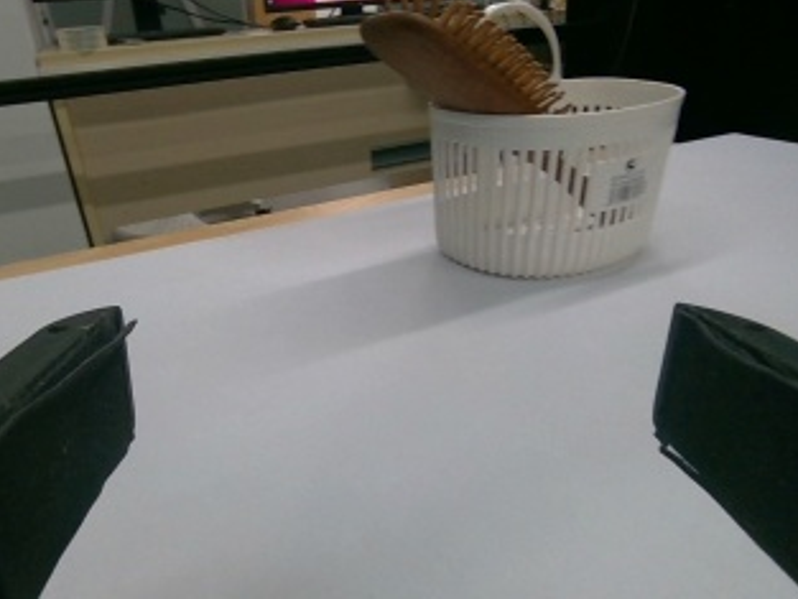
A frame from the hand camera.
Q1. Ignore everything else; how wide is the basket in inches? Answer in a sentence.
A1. The real-world width of the basket is close to 5.3 in.

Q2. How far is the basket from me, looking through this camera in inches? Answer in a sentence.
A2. The z-distance from the camera to the basket is 12.1 in.

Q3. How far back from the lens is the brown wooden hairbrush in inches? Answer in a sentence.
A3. Seen from the camera, the brown wooden hairbrush lies at a depth of 10.8 in.

